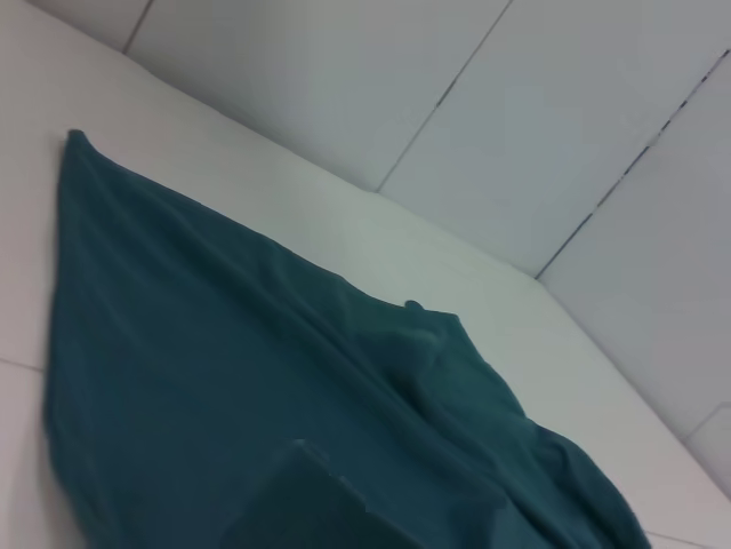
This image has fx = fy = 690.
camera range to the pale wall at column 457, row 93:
988 millimeters
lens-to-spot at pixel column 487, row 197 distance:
1110 millimeters
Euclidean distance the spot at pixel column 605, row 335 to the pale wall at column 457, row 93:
453 millimeters
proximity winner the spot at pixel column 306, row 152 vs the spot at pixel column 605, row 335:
the spot at pixel column 306, row 152
